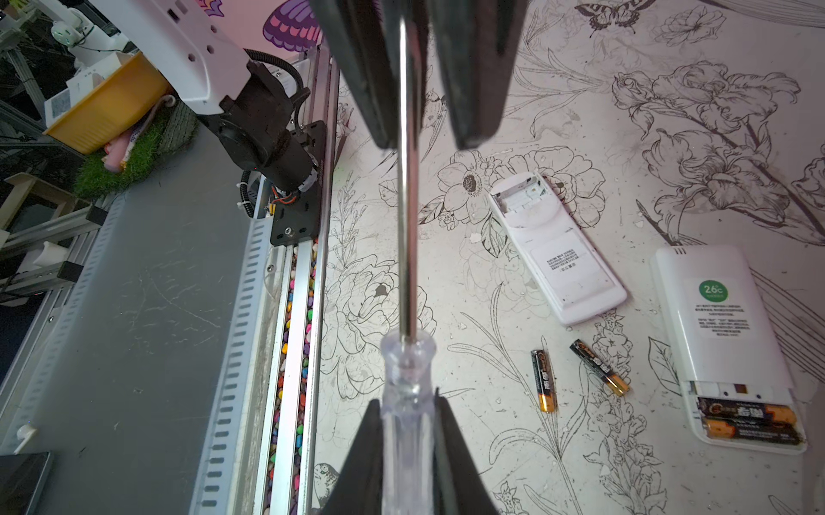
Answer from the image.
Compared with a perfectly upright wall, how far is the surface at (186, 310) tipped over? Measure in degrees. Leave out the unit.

90

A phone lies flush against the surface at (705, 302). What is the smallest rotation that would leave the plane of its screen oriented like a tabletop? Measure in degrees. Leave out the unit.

2

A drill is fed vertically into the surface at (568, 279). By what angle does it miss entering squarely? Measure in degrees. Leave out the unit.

3

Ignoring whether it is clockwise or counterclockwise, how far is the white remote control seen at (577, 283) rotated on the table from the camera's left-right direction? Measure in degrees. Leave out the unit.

71

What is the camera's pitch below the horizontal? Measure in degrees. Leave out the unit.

61

